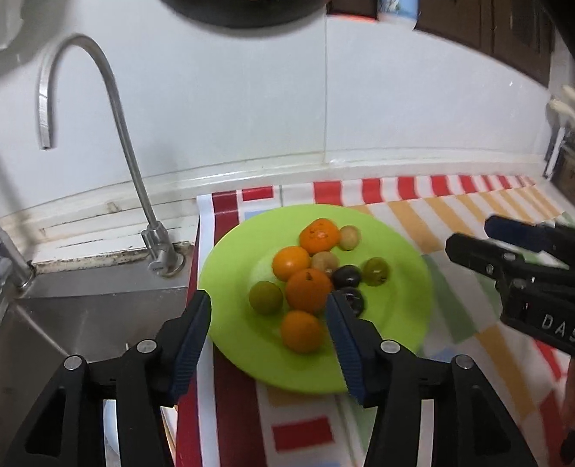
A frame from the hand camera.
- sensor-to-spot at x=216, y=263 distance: 0.25 meters.
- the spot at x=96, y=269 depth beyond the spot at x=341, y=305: 0.18 meters.
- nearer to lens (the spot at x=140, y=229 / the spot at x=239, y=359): The spot at x=239, y=359.
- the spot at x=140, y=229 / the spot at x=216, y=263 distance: 0.15 meters.
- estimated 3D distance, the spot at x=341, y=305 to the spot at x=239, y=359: 0.11 meters.
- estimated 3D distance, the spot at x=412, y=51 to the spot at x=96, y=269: 0.53 meters.
